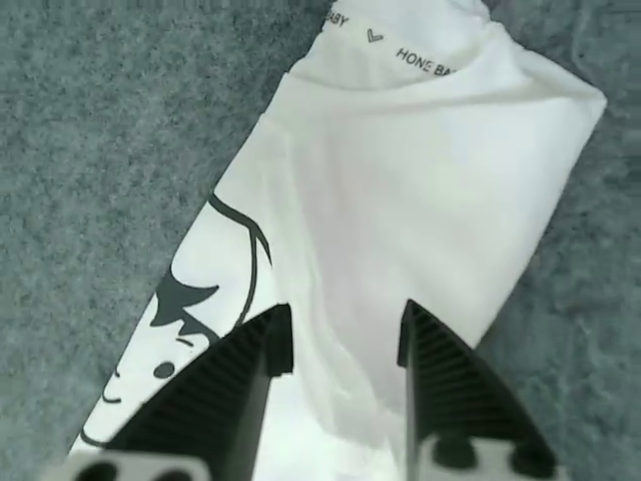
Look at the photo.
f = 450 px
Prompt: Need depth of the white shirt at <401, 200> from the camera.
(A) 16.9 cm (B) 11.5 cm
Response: A

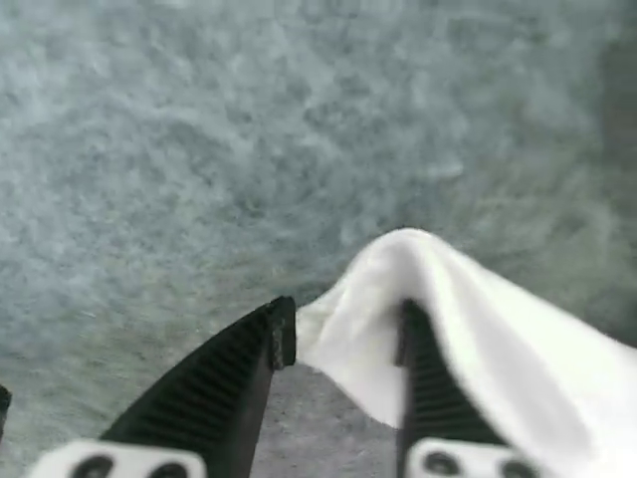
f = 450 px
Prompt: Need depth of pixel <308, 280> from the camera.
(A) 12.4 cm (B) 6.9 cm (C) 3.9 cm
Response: A

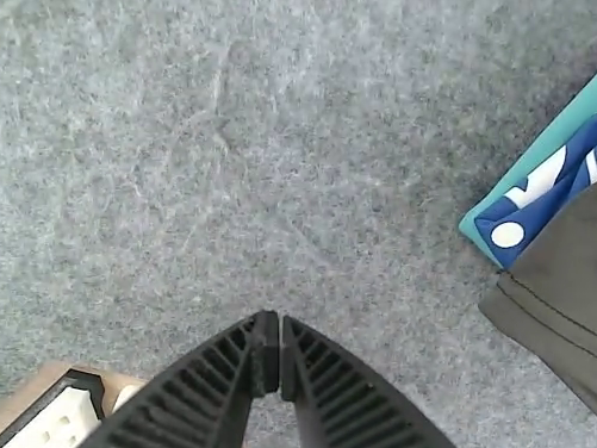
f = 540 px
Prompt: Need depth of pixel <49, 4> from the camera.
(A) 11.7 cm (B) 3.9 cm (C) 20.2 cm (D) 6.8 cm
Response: C

